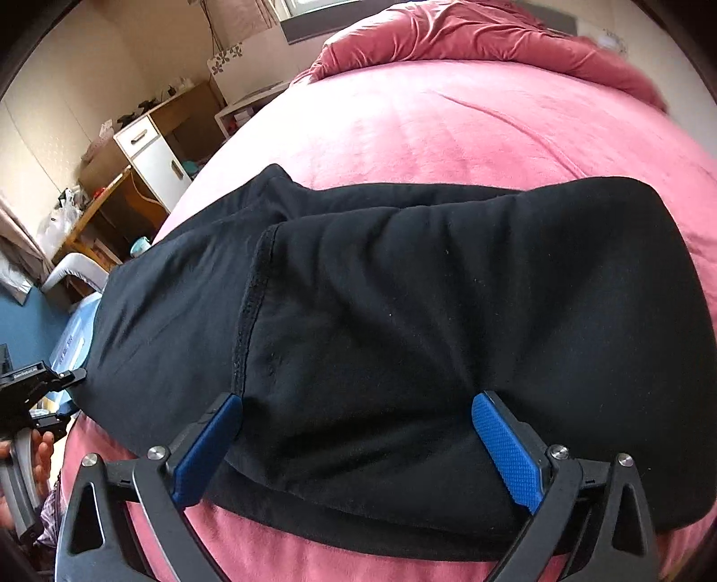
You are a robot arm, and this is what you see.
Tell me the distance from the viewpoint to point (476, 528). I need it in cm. 7.5 centimeters
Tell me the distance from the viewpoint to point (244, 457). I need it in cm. 10.8 centimeters
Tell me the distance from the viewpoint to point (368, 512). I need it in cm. 9.0 centimeters
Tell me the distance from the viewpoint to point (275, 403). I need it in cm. 11.6 centimeters
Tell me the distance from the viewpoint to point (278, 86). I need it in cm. 117.4 centimeters
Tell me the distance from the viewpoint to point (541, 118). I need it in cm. 24.9 centimeters
